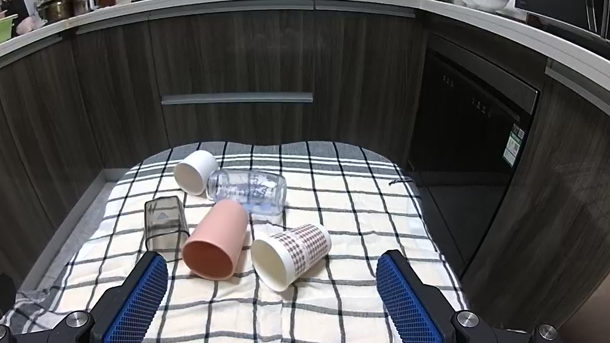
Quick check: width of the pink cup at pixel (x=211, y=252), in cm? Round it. 7 cm.
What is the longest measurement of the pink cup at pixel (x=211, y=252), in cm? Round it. 12 cm.
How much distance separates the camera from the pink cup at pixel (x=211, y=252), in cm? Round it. 41 cm.
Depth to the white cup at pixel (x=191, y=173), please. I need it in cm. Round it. 55 cm.
